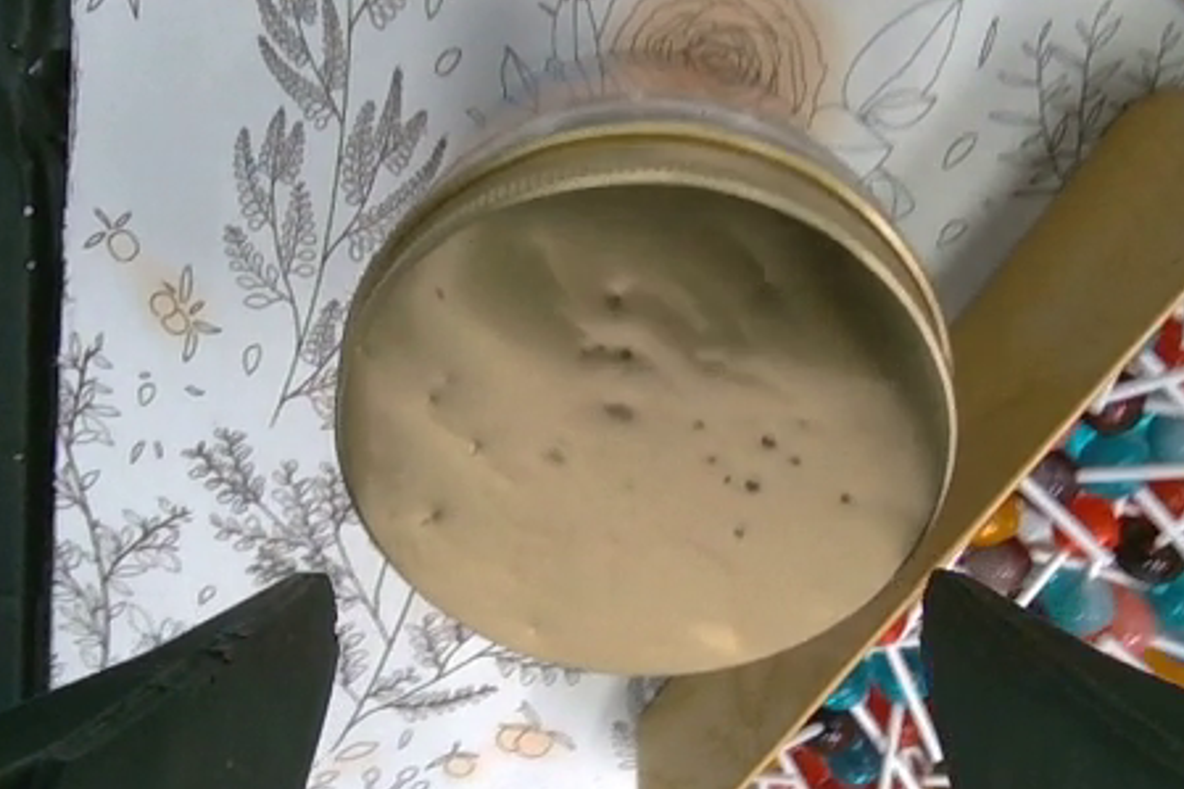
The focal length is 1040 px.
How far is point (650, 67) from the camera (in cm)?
18.0
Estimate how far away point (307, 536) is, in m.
0.226
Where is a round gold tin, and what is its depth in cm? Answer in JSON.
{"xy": [647, 418], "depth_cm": 13.5}
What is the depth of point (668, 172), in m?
0.117
